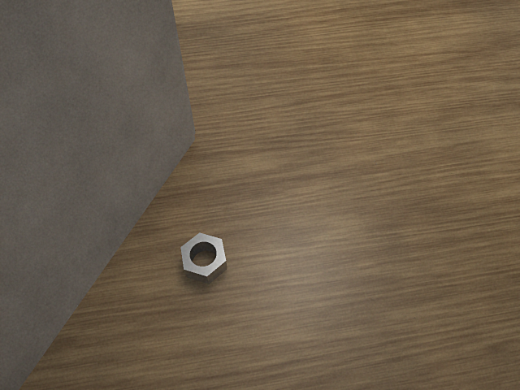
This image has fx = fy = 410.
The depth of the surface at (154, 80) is 29.3 centimeters.
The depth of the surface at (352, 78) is 44.2 centimeters.
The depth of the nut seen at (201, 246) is 32.6 centimeters.
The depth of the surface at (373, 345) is 29.7 centimeters.
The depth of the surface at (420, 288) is 32.0 centimeters.
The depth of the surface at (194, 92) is 42.8 centimeters.
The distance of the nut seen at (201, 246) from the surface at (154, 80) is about 12.9 centimeters.
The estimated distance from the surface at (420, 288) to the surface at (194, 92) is 28.4 centimeters.
